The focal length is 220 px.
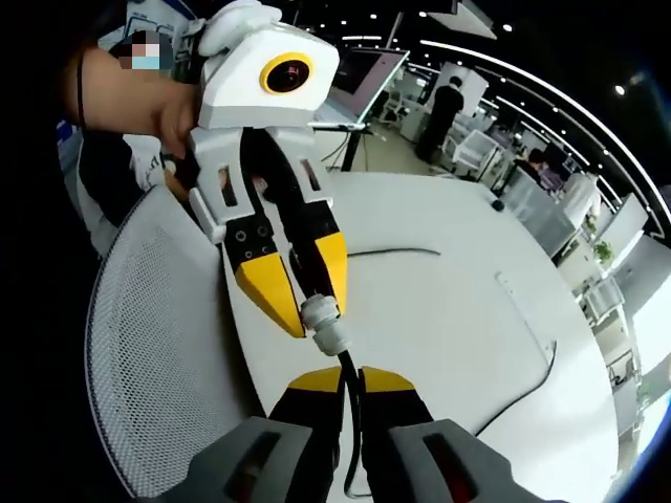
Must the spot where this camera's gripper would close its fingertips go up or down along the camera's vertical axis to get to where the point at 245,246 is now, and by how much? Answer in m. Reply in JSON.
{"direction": "up", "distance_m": 0.068}

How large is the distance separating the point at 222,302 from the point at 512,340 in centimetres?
56.0

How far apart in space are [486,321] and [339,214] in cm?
38.7

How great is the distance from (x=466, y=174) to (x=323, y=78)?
126.99 inches

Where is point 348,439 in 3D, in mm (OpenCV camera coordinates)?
(4, 216, 204)

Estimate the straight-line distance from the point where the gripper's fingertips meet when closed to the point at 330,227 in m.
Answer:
0.08

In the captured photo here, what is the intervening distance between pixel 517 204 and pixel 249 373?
4.334ft

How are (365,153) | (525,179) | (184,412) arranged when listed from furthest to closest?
(365,153) > (525,179) > (184,412)

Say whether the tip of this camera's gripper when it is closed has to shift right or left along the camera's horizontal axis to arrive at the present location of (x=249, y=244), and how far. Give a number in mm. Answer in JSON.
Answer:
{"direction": "left", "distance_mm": 48}

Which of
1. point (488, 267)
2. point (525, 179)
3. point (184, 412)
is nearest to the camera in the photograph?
point (184, 412)

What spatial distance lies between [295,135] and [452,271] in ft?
1.40

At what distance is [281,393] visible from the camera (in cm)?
22.6

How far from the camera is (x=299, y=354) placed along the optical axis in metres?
0.26

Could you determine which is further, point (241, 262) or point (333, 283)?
point (333, 283)

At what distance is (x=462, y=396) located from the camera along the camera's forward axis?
10.47 inches

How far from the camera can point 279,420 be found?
0.187ft

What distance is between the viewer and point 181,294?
218 mm

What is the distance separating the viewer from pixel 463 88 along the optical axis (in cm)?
343.8

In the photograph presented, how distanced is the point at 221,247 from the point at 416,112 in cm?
406.1

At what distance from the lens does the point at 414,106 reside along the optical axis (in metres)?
3.10

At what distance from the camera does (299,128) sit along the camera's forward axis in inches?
4.98

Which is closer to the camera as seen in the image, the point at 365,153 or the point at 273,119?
the point at 273,119

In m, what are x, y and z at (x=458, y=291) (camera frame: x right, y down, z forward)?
(0.233, 0.065, 0.411)

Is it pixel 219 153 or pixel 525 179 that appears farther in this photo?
pixel 525 179

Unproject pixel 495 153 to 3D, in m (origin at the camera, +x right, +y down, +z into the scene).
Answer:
(2.323, -1.651, 2.562)

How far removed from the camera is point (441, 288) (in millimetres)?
403

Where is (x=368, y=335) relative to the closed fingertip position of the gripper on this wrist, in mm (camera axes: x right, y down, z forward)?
(30, 47, 181)
